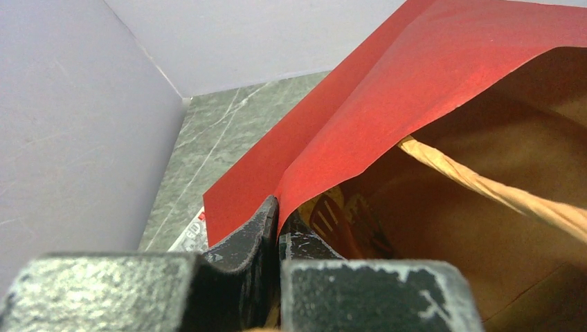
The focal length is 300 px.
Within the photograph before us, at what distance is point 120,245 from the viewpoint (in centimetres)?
47.5

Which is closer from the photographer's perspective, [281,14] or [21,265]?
[21,265]

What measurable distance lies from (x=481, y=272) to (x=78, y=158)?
0.506m

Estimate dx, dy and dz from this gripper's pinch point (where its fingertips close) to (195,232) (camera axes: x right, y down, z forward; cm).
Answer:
(-14.1, 8.0, 30.3)

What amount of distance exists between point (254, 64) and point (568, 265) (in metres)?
0.524

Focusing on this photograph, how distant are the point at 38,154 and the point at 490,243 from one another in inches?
19.93

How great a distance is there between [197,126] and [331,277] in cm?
59.3

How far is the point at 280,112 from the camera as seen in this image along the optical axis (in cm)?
53.3

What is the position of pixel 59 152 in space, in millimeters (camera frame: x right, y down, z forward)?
(-320, -21, 404)

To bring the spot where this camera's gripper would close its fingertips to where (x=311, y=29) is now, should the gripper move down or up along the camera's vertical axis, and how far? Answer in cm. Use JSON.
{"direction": "up", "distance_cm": 24.8}

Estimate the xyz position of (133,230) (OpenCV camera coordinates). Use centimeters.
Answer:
(-26.8, 10.6, 49.9)

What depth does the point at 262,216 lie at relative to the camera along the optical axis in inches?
4.50

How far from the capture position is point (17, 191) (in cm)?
35.5

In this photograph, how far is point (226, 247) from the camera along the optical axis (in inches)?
3.41

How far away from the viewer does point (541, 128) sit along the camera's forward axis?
0.619ft

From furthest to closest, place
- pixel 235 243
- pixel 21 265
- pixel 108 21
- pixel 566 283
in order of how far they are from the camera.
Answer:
1. pixel 108 21
2. pixel 21 265
3. pixel 566 283
4. pixel 235 243

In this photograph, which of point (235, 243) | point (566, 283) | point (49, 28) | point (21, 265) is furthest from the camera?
point (49, 28)

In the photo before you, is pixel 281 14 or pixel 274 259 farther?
pixel 281 14

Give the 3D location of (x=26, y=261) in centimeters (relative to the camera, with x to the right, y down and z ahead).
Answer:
(-32.0, 11.3, 35.6)

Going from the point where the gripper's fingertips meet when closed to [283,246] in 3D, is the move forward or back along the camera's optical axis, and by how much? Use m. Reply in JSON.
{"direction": "back", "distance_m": 0.062}

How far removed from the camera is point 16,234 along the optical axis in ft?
1.148

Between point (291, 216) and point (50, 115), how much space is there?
1.456ft

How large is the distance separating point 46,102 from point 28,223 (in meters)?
0.159

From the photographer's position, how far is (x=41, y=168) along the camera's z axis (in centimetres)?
38.2

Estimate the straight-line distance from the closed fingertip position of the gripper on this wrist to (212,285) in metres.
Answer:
0.108

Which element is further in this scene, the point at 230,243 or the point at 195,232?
the point at 195,232

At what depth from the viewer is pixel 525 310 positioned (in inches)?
8.11
